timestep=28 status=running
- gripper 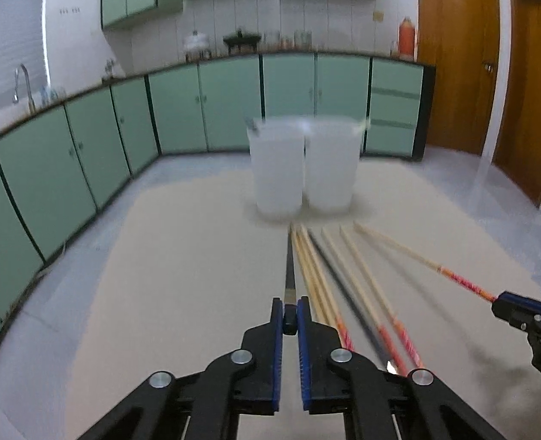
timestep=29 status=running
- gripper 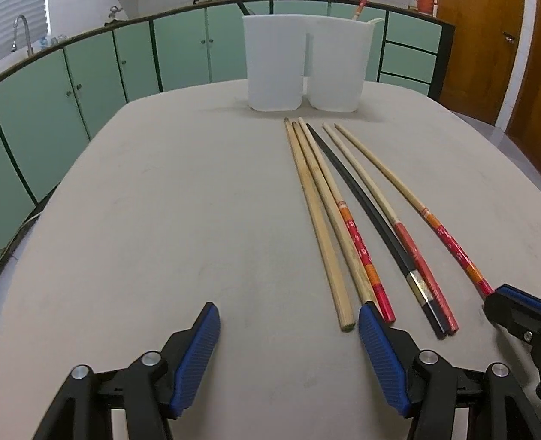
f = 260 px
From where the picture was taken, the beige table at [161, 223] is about 17.3 cm away.
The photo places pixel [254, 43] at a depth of 24.3 cm.
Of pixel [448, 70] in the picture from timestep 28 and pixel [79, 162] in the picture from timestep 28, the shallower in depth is pixel [79, 162] in the picture from timestep 28.
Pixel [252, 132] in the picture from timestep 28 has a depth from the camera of 32.4 cm.
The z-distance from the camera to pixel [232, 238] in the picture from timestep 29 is 16.0 cm.
